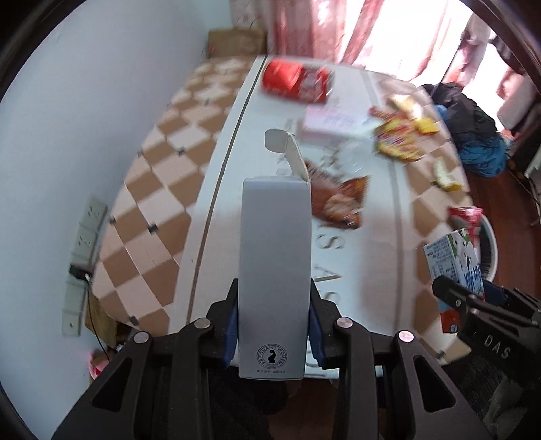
<question>Of the surface at <191, 115> and the surface at <349, 396>, which is a longer way from the camera?</question>
<answer>surface at <191, 115></answer>
<question>Depth to the surface at <169, 332>, please. Report lengths in centimetres. Leave out the unit.</question>
<answer>19.3</answer>
<question>From this vantage point, how far off is the surface at <260, 133> (centimetres)? Leave out the unit.</question>
<answer>27.5</answer>
<question>what's the real distance the surface at <169, 332> to the surface at <349, 396>
Report lengths in centimetres. Leave out the unit.</question>
<answer>21.6</answer>
<question>The surface at <340, 348> — depth (centimetres)? Leave out the unit.</question>
<answer>6.5</answer>
<question>What depth does the camera see the surface at <162, 92> at (centimetres)? Leave out the unit.</question>
<answer>62.7</answer>
<question>Along the viewing direction, how far away is the surface at <256, 224> (centimetres)? Leave out the unit.</question>
<answer>9.4</answer>
